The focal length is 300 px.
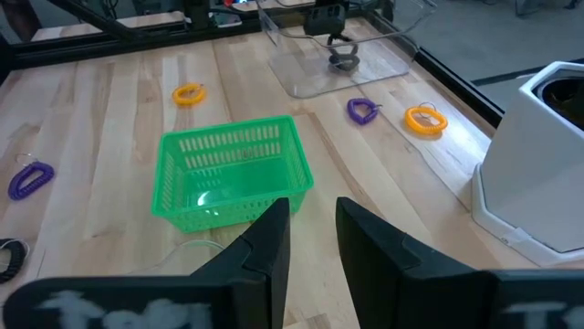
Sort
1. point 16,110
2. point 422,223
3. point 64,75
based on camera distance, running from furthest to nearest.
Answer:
point 64,75, point 16,110, point 422,223

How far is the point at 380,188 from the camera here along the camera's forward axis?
1.147ft

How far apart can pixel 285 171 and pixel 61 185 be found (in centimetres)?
27.6

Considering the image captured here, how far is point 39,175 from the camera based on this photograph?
0.372 m

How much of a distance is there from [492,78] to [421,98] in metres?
2.108

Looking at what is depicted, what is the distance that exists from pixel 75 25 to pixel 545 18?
3.695 m

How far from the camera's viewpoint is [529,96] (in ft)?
0.770

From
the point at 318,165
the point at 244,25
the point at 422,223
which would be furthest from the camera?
the point at 244,25

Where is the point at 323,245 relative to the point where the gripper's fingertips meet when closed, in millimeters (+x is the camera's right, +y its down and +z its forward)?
(23, 66, 193)

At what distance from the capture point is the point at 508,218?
0.283 meters

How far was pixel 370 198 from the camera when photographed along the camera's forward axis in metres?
0.340

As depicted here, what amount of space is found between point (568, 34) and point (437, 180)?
3283 mm

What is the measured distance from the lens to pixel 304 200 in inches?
13.37

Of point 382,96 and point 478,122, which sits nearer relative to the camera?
point 478,122

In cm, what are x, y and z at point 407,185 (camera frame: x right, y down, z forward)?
(13.8, 2.8, 35.1)

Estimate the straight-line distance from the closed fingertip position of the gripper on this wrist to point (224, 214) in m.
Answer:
0.199

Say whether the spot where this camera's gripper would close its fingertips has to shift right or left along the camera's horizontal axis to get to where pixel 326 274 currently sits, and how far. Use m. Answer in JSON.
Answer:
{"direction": "right", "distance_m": 0.023}

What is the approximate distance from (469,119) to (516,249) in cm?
20.8

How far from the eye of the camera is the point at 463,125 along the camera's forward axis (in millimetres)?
421

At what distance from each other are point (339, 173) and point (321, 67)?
0.174 m

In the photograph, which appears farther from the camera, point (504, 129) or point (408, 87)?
point (408, 87)

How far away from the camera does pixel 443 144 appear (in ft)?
1.300

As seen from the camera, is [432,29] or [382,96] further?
[432,29]

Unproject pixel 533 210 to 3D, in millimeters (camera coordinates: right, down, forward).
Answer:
(212, 42, 256)

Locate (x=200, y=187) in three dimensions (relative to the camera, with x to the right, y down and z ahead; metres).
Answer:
(-0.108, 0.030, 0.354)

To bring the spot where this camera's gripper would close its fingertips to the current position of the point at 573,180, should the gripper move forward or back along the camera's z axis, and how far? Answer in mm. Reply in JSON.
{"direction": "forward", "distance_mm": 107}

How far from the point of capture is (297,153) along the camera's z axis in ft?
1.045
